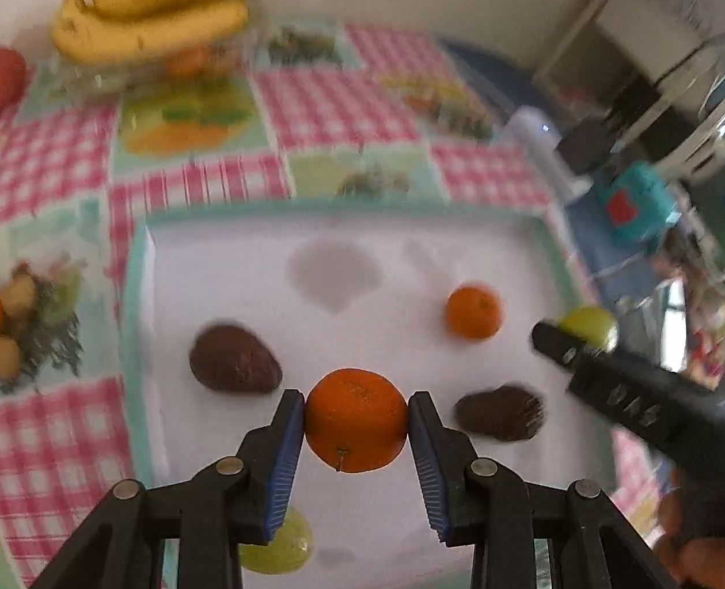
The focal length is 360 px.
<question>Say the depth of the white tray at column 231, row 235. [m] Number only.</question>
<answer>0.200</answer>
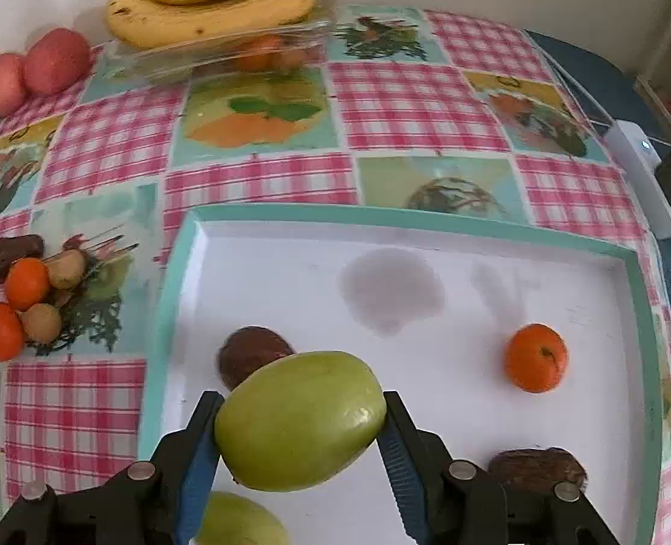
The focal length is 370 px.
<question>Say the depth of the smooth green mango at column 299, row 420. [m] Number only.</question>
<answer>0.090</answer>
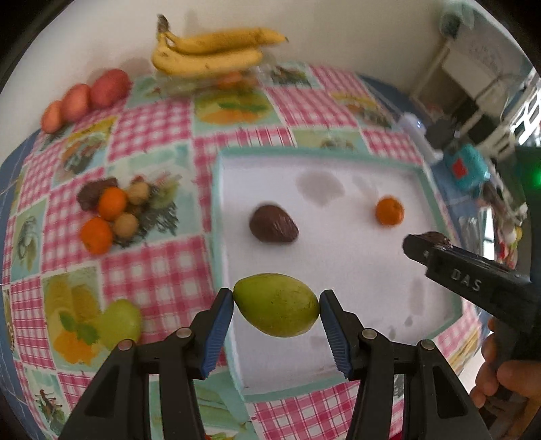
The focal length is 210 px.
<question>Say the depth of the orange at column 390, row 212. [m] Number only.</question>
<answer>0.211</answer>
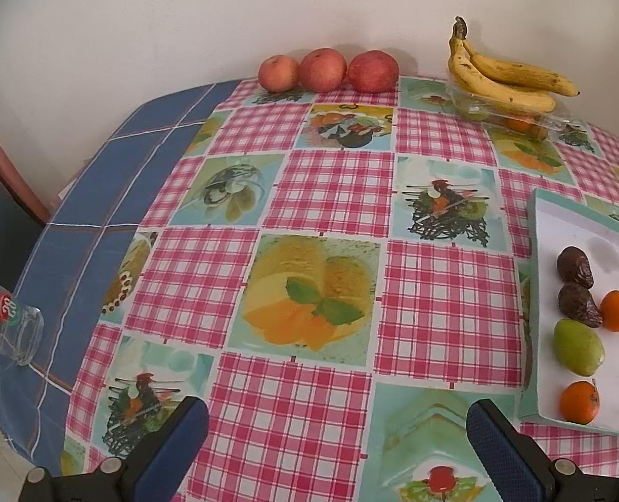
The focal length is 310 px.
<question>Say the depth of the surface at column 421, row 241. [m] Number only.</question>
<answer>0.276</answer>
